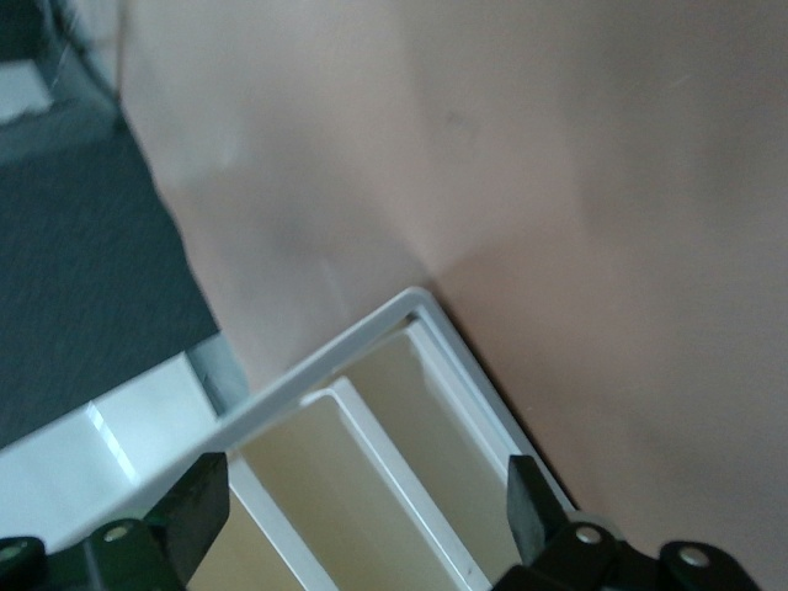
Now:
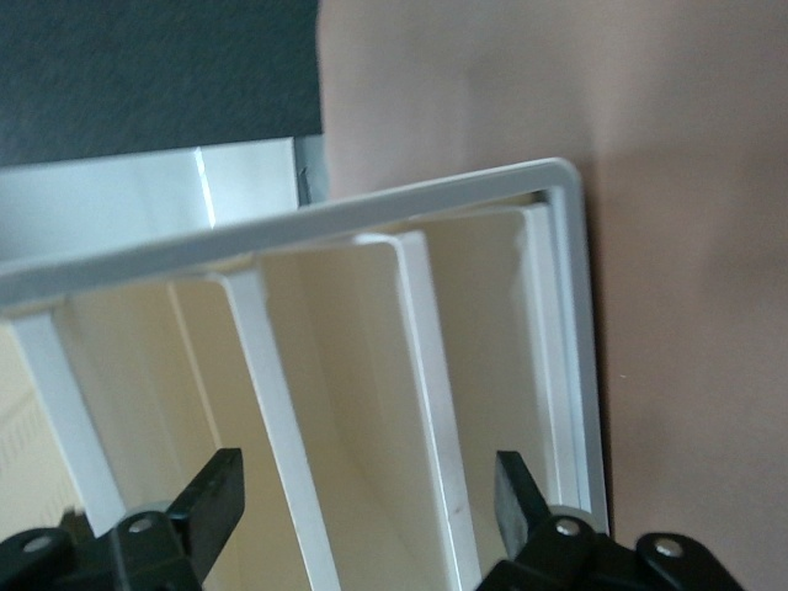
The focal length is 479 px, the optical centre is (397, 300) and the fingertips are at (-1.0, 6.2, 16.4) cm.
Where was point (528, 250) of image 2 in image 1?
[423, 355]
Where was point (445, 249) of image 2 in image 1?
[366, 381]
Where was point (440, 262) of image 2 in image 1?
[368, 393]
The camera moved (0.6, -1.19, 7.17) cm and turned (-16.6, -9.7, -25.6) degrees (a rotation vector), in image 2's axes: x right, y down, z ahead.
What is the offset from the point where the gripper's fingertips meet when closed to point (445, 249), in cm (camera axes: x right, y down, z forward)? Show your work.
In image 1: (366, 381)
Lens distortion: small
Corrected for the turn = (366, 381) rotated by (16.6, 9.7, 25.6) degrees = (444, 242)
Parallax in y = 242 - 249 = -7 px, too small to triangulate
Depth ≈ 28.2 cm
Right of the camera = (x - centre x) × depth / focal length = (445 - 397) × 28.2 / 479 = 2.8 cm
Down from the camera = (y - centre y) × depth / focal length = (249 - 300) × 28.2 / 479 = -3.0 cm
From the fingertips = (right, down, depth) - fingertips = (2.8, -3.0, 28.2) - (-1.0, 6.2, 16.4) = (3.8, -9.2, 11.8) cm
If I closed now, would that point be between the fingertips? no
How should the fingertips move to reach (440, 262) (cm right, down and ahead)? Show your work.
In image 1: (368, 393)
Lens distortion: small
Corrected for the turn = (368, 393) rotated by (16.6, 9.7, 25.6) degrees = (441, 254)
Parallax in y = 254 - 262 = -8 px, too small to triangulate
Depth ≈ 29.0 cm
Right of the camera = (x - centre x) × depth / focal length = (440 - 397) × 29.0 / 479 = 2.6 cm
Down from the camera = (y - centre y) × depth / focal length = (262 - 300) × 29.0 / 479 = -2.3 cm
From the fingertips = (right, down, depth) - fingertips = (2.6, -2.3, 29.0) - (-1.0, 6.2, 16.4) = (3.6, -8.5, 12.6) cm
If I closed now, would that point be between the fingertips? no
